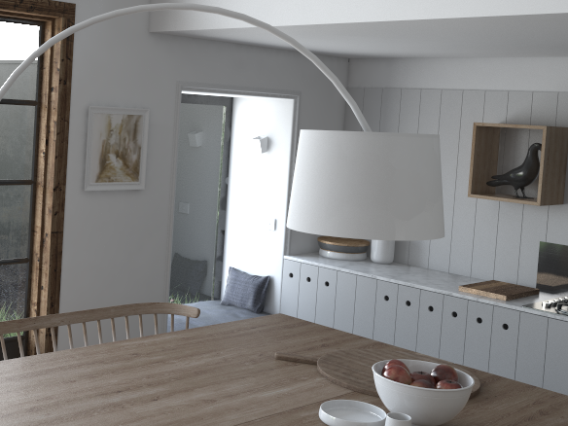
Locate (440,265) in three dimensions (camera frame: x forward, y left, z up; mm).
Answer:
(5901, -1010, -334)

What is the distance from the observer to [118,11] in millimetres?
2400

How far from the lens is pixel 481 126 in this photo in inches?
213

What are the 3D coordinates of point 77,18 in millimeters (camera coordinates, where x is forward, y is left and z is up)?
(4476, 1107, 1043)

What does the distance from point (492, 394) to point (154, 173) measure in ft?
8.05

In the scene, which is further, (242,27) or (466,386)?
(242,27)

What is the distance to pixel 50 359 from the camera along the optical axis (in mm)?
3186

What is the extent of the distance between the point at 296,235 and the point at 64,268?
6.40 ft

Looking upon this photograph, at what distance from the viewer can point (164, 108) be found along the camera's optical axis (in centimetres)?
503

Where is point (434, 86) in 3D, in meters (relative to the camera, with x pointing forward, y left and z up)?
(5.87, -0.98, 0.85)

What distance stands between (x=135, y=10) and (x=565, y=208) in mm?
3627

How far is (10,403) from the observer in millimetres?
2694

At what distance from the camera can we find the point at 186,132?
5.99 m

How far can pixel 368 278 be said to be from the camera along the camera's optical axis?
5578 mm

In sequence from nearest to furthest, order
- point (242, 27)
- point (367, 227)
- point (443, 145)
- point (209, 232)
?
point (367, 227), point (242, 27), point (443, 145), point (209, 232)

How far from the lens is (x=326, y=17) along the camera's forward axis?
13.2 ft

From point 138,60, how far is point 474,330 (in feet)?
8.02

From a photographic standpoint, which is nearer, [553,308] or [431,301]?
[553,308]

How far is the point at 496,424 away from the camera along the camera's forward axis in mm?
2989

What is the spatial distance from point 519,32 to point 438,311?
185 centimetres

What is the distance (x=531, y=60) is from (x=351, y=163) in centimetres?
342

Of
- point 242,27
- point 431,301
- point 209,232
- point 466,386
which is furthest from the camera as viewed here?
point 209,232

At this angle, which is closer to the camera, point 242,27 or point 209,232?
point 242,27
